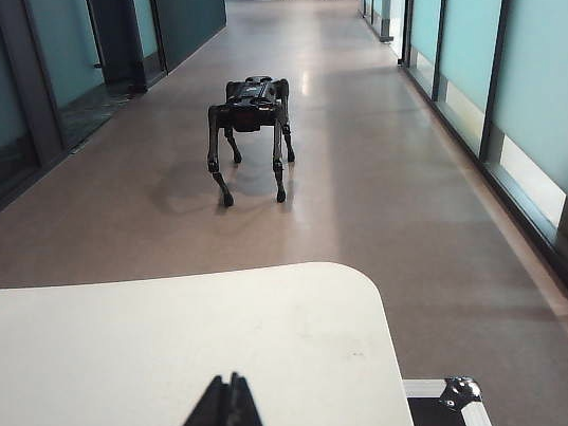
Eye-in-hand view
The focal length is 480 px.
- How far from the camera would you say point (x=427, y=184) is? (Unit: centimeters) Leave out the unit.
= 221.9
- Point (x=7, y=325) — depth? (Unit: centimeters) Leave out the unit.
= 36.7
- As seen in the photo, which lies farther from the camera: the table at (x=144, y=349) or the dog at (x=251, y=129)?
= dog
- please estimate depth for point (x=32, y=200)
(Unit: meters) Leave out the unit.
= 2.257
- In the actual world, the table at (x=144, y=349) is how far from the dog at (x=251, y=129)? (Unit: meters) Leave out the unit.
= 1.724
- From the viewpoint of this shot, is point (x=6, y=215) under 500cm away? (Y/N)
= Y
